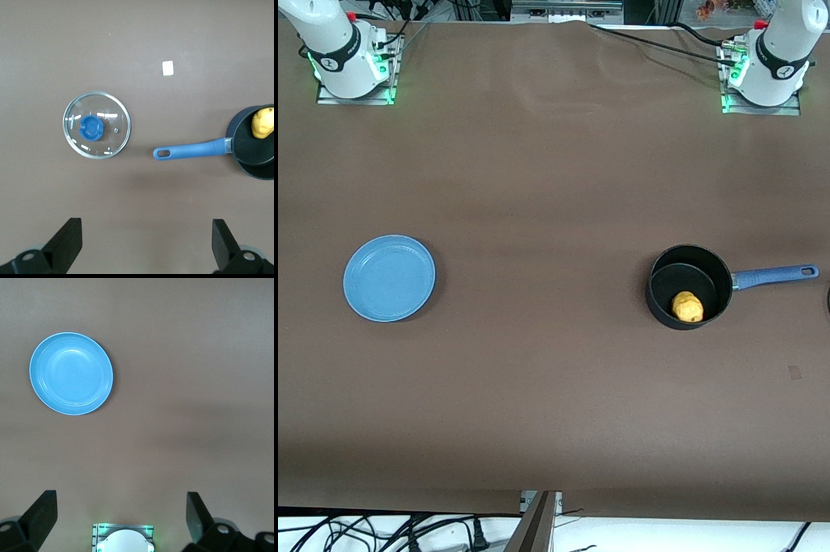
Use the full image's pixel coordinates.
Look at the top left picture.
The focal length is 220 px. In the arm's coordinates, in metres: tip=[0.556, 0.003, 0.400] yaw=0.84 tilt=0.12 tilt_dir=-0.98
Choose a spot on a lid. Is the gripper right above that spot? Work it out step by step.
Lid: at (97, 132)
Where the gripper would land: (162, 131)
Error right in the picture ≈ -0.152 m
Error up in the picture ≈ 0.009 m
Picture right, in the arm's axes = (cos(yaw), sin(yaw)) = (cos(0.84), sin(0.84)) = (0.667, 0.745)
Picture up, in the arm's axes = (-sin(yaw), cos(yaw)) = (-0.745, 0.667)
Move = error right × picture right + error up × picture up = -0.152 × (0.667, 0.745) + 0.009 × (-0.745, 0.667) = (-0.108, -0.107) m
New position = tip + move = (0.556, 0.003) + (-0.108, -0.107) = (0.448, -0.104) m
Length of the move = √((-0.108)² + (-0.107)²) = 0.152 m
Lined up (within 0.02 m)? 0.152 ≥ 0.02, so no
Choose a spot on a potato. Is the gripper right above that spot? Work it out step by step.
Potato: at (265, 121)
Where the gripper would land: (162, 131)
Error right in the picture ≈ 0.218 m
Error up in the picture ≈ 0.033 m
Picture right, in the arm's axes = (cos(yaw), sin(yaw)) = (cos(0.84), sin(0.84)) = (0.667, 0.745)
Picture up, in the arm's axes = (-sin(yaw), cos(yaw)) = (-0.745, 0.667)
Move = error right × picture right + error up × picture up = 0.218 × (0.667, 0.745) + 0.033 × (-0.745, 0.667) = (0.121, 0.184) m
New position = tip + move = (0.556, 0.003) + (0.121, 0.184) = (0.677, 0.187) m
Length of the move = √(0.121² + 0.184²) = 0.220 m
Lined up (within 0.02 m)? 0.220 ≥ 0.02, so no
